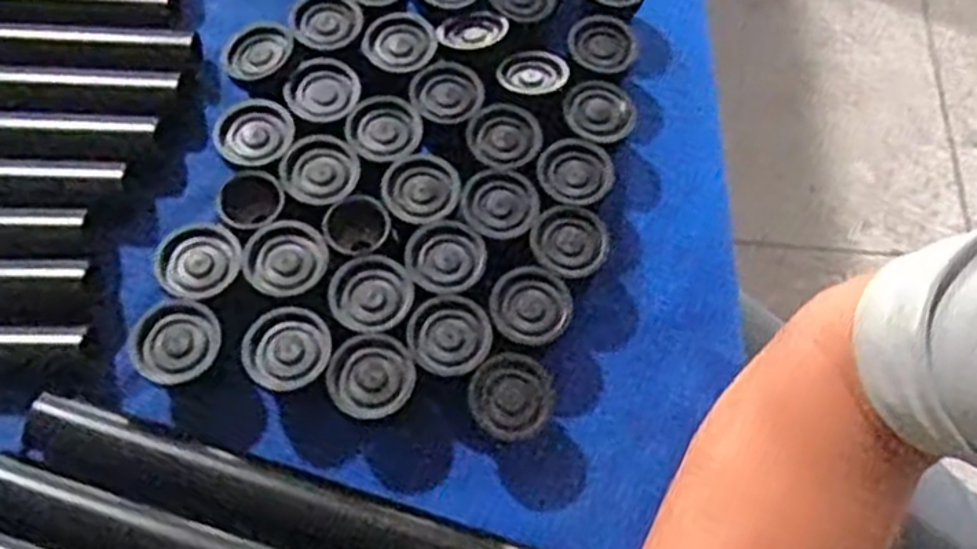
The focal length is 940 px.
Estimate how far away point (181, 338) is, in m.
0.382
